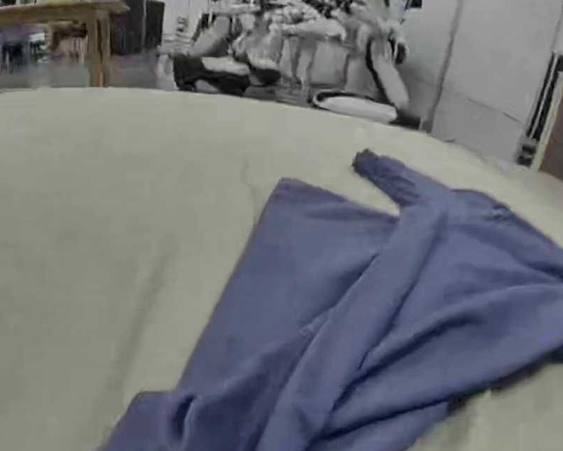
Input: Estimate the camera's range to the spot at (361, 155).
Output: Estimated at 55.8 cm.
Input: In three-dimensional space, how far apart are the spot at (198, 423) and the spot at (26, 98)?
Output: roughly 92.1 cm
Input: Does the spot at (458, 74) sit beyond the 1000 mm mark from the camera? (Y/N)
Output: Y
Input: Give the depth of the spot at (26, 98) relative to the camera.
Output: The spot at (26, 98) sits about 77.8 cm away.
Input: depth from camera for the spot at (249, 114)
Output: That's 79.7 cm.
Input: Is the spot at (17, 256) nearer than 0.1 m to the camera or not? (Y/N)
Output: N
